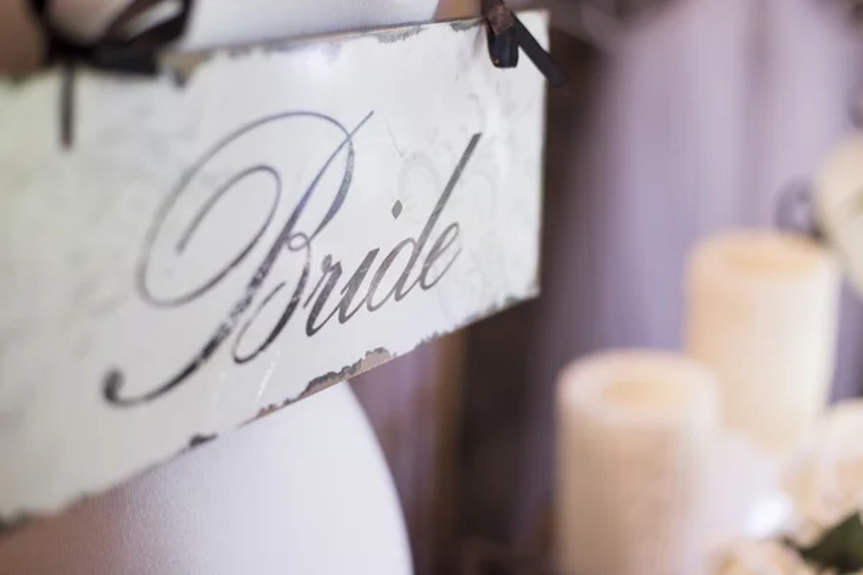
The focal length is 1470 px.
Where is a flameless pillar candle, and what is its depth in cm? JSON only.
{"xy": [764, 329], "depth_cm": 71.7}
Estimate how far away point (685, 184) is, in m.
0.789
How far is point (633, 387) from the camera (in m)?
0.678
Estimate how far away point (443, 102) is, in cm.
47.8
